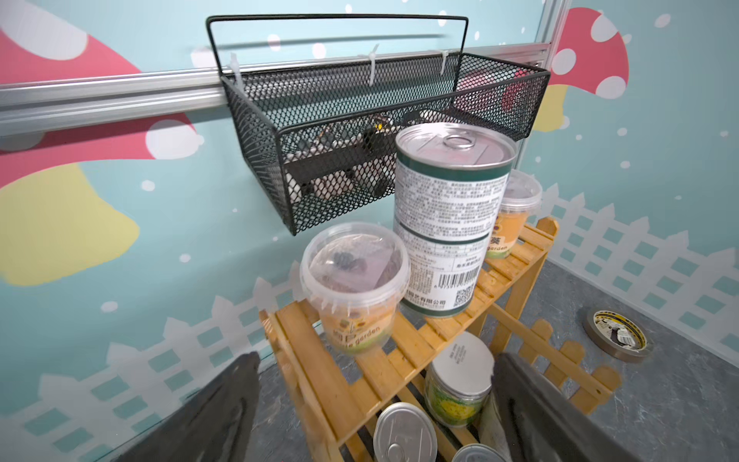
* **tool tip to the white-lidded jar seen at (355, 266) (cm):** 7
